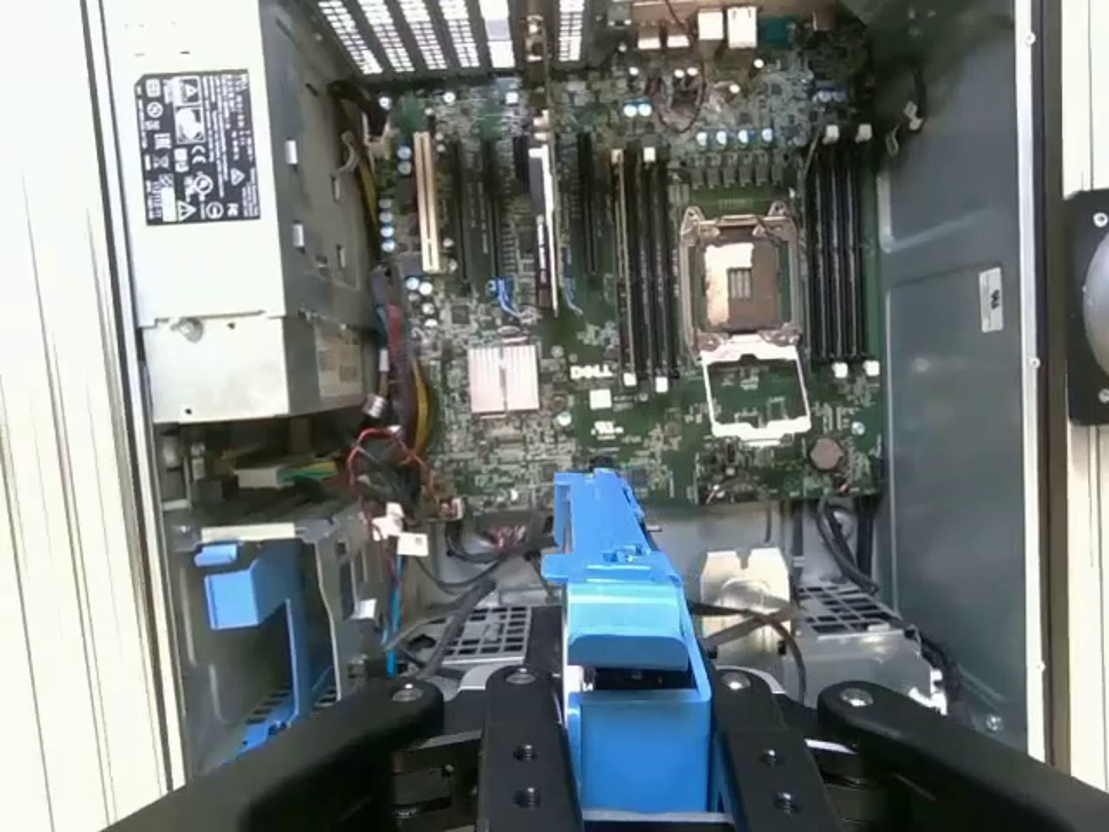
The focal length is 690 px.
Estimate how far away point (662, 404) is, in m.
0.456
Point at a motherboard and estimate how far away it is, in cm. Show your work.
Location: (629, 243)
Endpoints: (618, 44), (641, 498)
Size in the image = √((641 - 618)² + (498 - 44)²) = 455 px
Physical size ≈ 29.2 cm
Distance from the camera = focal length · physical size / size in the image = 690 · 29.2 / 455 = 44.3 cm
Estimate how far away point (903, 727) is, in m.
0.103
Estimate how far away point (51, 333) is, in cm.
48.3
